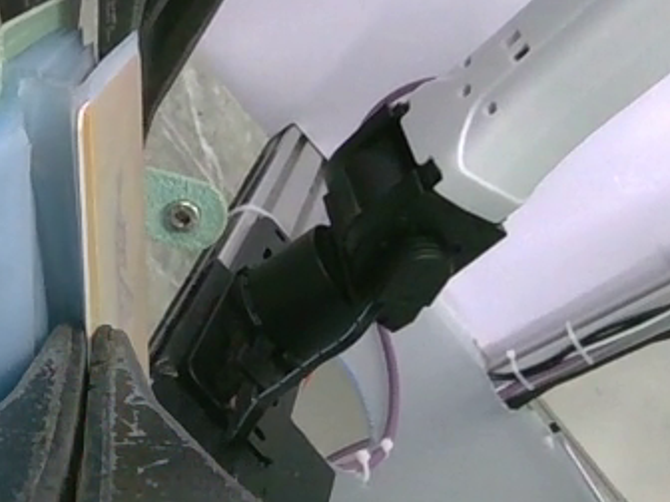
Camera-to-point at <238, 204> range? Reply in plain English.
Answer: The depth at the point at <238, 204> is 60.0 cm.
Need the farther of the point at <252, 198> and the point at <110, 96> from the camera. Reply in plain English.
Answer: Seen from the camera, of the point at <252, 198> and the point at <110, 96> the further one is the point at <252, 198>.
Is it the case that the point at <379, 40> is closer to the camera than the point at <138, 8>? True or false?
Answer: False
The point at <593, 491> is how far from the camera? Reply in plain English.
Answer: The range from the camera to the point at <593, 491> is 87.1 cm.
Judging from the image, how far is the point at <379, 40> from the point at <138, 8>? Reply in plain English.
Answer: The real-world distance between the point at <379, 40> and the point at <138, 8> is approximately 57.4 cm.
Estimate depth: the point at <533, 166>. Reply in plain English.
Answer: Relative to the camera, the point at <533, 166> sits at a depth of 43.4 cm.
The point at <533, 166> to the point at <238, 204>, how far? Reply in plain English.
Answer: The vector from the point at <533, 166> to the point at <238, 204> has a length of 22.9 cm.
What's the straight distance from the point at <593, 491> over to the point at <110, 96>? Reply in plain English.
Answer: The point at <593, 491> and the point at <110, 96> sit about 81.7 cm from each other.
